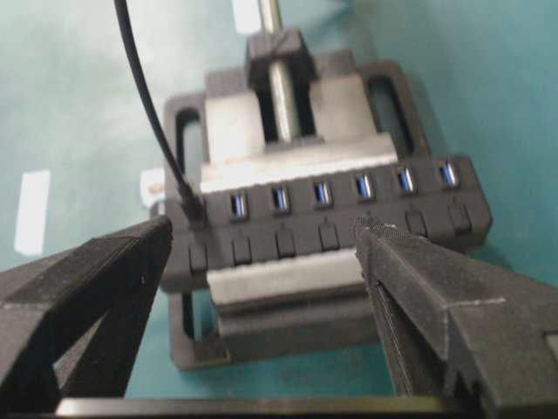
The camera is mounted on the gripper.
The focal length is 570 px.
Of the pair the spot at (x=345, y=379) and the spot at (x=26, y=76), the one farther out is the spot at (x=26, y=76).
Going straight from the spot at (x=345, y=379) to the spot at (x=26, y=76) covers 319 millimetres.
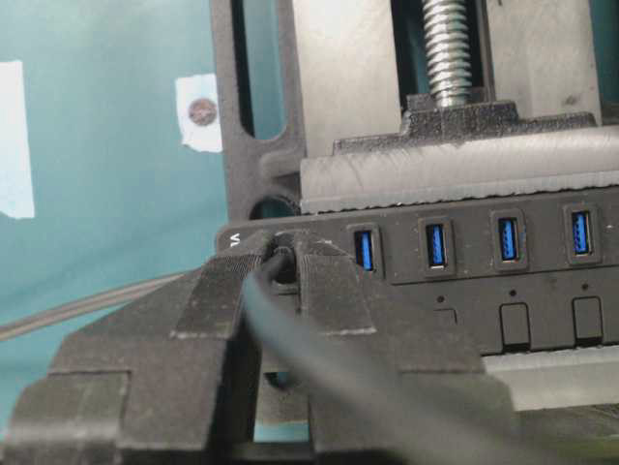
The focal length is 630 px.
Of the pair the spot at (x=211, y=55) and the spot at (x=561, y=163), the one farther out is the spot at (x=211, y=55).
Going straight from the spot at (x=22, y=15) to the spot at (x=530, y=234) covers 207 millimetres.
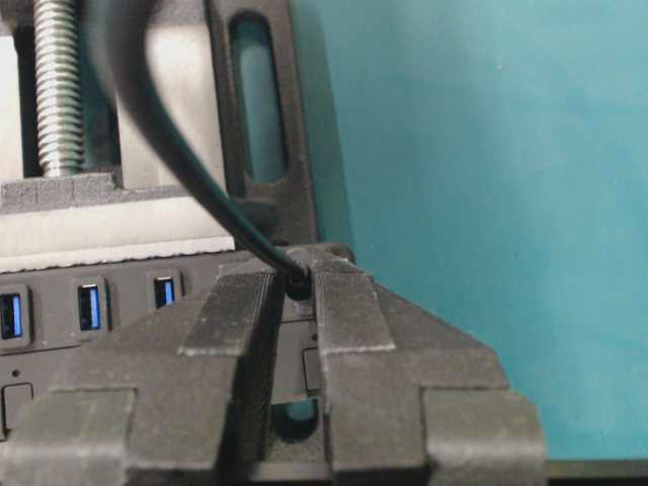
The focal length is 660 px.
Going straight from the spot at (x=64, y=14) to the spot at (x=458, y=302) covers 172 millimetres.
